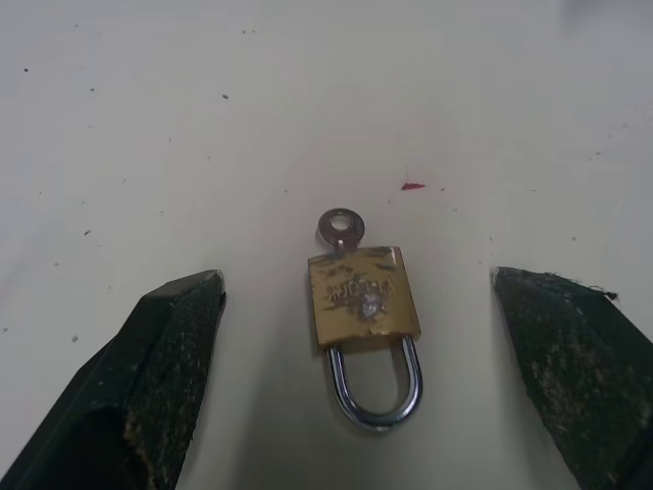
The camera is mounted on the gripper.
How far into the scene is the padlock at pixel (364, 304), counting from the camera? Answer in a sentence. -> The estimated depth of the padlock at pixel (364, 304) from the camera is 9.3 centimeters.
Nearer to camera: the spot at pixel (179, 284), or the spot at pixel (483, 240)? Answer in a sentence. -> The spot at pixel (179, 284) and the spot at pixel (483, 240) differ in depth, and the closer of them is the spot at pixel (179, 284).
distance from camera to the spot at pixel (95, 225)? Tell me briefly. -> The spot at pixel (95, 225) sits 12.0 centimeters from the camera.
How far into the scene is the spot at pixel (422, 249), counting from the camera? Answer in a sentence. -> In this image, the depth of the spot at pixel (422, 249) is roughly 11.1 centimeters.
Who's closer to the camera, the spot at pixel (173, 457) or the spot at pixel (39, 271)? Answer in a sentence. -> The spot at pixel (173, 457) and the spot at pixel (39, 271) differ in depth, and the closer of them is the spot at pixel (173, 457).
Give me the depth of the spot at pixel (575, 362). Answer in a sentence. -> From the viewpoint of this photo, the spot at pixel (575, 362) is 6.9 centimeters away.
